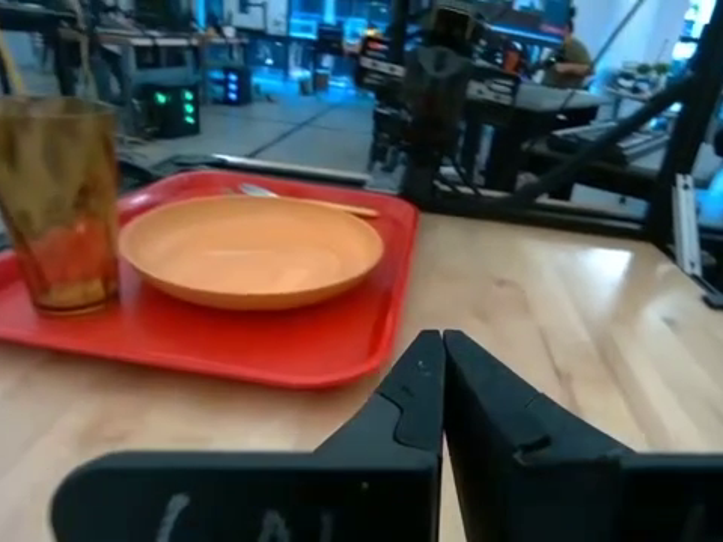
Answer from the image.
**Please compare pixel (x=122, y=207) and pixel (x=100, y=53) and say which is nearer to the camera.**
That's pixel (x=122, y=207).

**Please compare pixel (x=657, y=351) and pixel (x=228, y=443) and say which is nearer to the camera.**
That's pixel (x=228, y=443).

**Please compare pixel (x=616, y=327) and pixel (x=179, y=83) and say which is nearer to the camera.**
That's pixel (x=616, y=327).

**Need depth of pixel (x=35, y=462) from the camera. I need it in m.**
The camera is 0.273 meters from pixel (x=35, y=462).

**What's the 3D distance pixel (x=179, y=83) to pixel (x=616, y=327) (m)?**
roughly 4.945 meters

**Tell me the distance between pixel (x=657, y=351) and pixel (x=122, y=207). I need it in m.**
Best guess: 0.602 meters.

